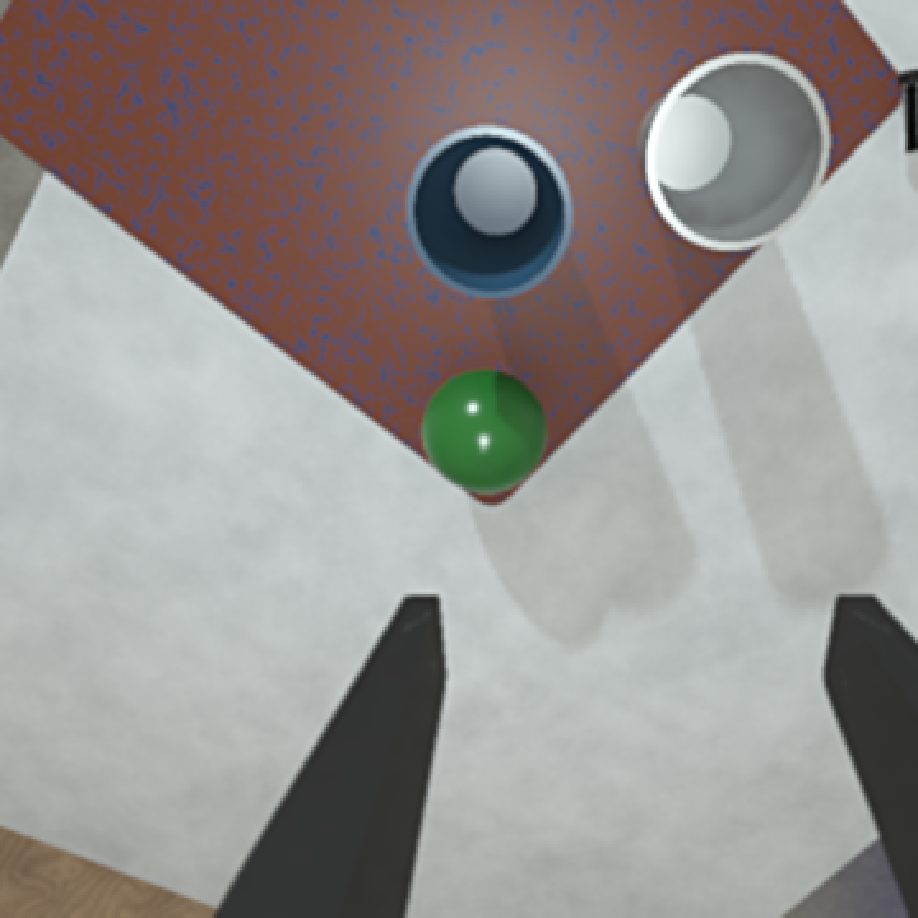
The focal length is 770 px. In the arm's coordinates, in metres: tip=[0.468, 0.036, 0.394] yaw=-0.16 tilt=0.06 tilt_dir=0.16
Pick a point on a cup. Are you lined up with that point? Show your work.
Cup: at (488, 212)
Where the gripper would land: (550, 248)
Gap right in the image ≈ -0.033 m
Gap up in the image ≈ 0.020 m
Image right, in the arm's axes = (cos(yaw), sin(yaw)) = (cos(-0.16), sin(-0.16)) = (0.987, -0.159)
Image up, in the arm's axes = (-sin(yaw), cos(yaw)) = (0.159, 0.987)
Move = gap right · image right + gap up · image up = -0.033 · (0.987, -0.159) + 0.020 · (0.159, 0.987) = (-0.029, 0.025) m
Goal = tip + move = (0.468, 0.036) + (-0.029, 0.025) = (0.439, 0.061) m
Distance to move = √((-0.029)² + 0.025²) = 0.038 m
Lined up (within 0.02 m)? 0.038 ≥ 0.02, so no
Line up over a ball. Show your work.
Ball: at (485, 432)
Where the gripper would land: (550, 248)
Gap right in the image ≈ -0.037 m
Gap up in the image ≈ -0.081 m
Image right, in the arm's axes = (cos(yaw), sin(yaw)) = (cos(-0.16), sin(-0.16)) = (0.987, -0.159)
Image up, in the arm's axes = (-sin(yaw), cos(yaw)) = (0.159, 0.987)
Move = gap right · image right + gap up · image up = -0.037 · (0.987, -0.159) + (-0.081) · (0.159, 0.987) = (-0.049, -0.074) m
Goal = tip + move = (0.468, 0.036) + (-0.049, -0.074) = (0.419, -0.038) m
Distance to move = √((-0.049)² + (-0.074)²) = 0.089 m
Lined up before the move (within 0.02 m)? 0.089 ≥ 0.02, so no
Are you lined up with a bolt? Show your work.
Bolt: at (911, 105)
Where the gripper would land: (550, 248)
Gap right in the image ≈ 0.186 m
Gap up in the image ≈ 0.071 m
Image right, in the arm's axes = (cos(yaw), sin(yaw)) = (cos(-0.16), sin(-0.16)) = (0.987, -0.159)
Image up, in the arm's axes = (-sin(yaw), cos(yaw)) = (0.159, 0.987)
Move = gap right · image right + gap up · image up = 0.186 · (0.987, -0.159) + 0.071 · (0.159, 0.987) = (0.195, 0.041) m
Goal = tip + move = (0.468, 0.036) + (0.195, 0.041) = (0.663, 0.077) m
Distance to move = √(0.195² + 0.041²) = 0.199 m
Lined up (within 0.02 m)? 0.199 ≥ 0.02, so no
